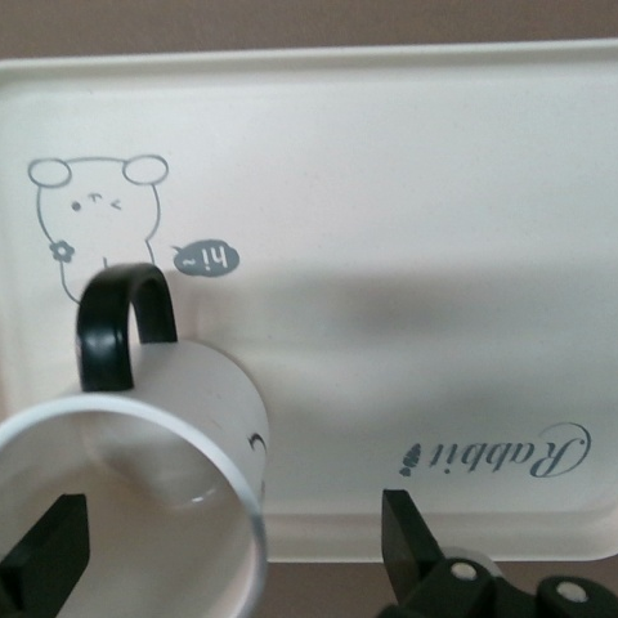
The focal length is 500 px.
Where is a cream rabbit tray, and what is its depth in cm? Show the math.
Location: (434, 193)
Edge pixels: (306, 51), (323, 561)
Size in pixels = sqrt((323 - 306)^2 + (561 - 51)^2) = 510 px
Real size: about 22.6 cm
Depth = focal length * real size / size in pixels = 500 * 22.6 / 510 = 22.2 cm
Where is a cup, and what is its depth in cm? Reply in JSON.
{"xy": [130, 502], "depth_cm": 22.7}
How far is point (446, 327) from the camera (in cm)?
21.8
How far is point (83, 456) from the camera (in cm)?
22.0
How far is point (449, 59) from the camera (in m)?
0.193
